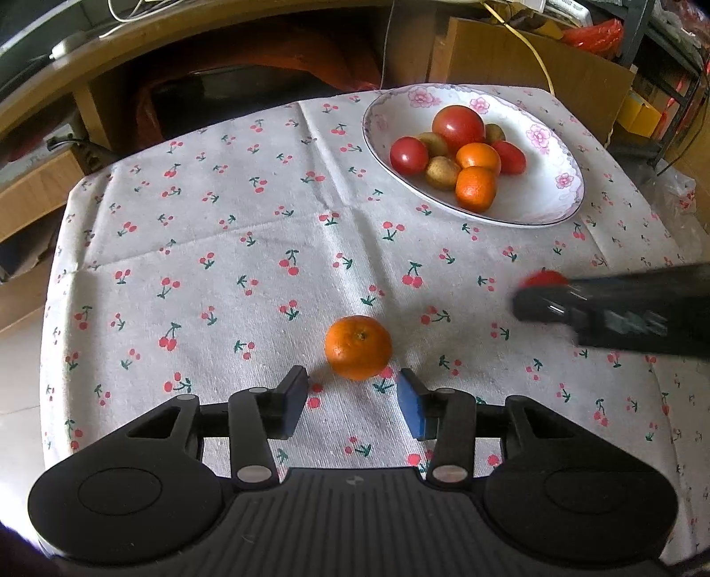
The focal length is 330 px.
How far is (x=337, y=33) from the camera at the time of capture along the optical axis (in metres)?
0.409

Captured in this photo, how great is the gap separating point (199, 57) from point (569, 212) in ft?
1.362

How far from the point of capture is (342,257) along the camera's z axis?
20.0cm

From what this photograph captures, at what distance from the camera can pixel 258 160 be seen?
244 millimetres

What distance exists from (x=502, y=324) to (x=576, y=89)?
17.87 inches

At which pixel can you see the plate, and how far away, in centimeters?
[554,204], 21.2 centimeters

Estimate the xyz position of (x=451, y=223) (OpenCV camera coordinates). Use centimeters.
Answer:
(6.6, -5.1, 21.7)

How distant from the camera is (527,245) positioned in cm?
21.4

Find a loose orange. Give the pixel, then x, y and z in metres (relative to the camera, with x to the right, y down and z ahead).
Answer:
(358,348), at (0.002, 0.023, 0.152)

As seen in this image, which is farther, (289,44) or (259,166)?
(289,44)

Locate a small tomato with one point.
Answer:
(542, 279)

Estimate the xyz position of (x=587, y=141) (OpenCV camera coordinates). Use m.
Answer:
(0.276, -0.186, 0.288)

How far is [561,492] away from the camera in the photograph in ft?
0.157

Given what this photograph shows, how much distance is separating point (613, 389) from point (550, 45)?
423 mm

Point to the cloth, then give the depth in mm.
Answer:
[221,248], 202 mm

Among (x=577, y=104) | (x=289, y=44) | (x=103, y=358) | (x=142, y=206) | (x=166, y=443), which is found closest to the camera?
(x=166, y=443)

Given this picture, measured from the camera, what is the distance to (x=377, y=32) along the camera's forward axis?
0.409 m

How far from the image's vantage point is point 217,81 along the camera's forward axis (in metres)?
0.323

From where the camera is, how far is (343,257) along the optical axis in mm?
201

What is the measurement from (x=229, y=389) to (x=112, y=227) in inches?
6.73

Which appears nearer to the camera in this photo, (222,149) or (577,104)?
(222,149)
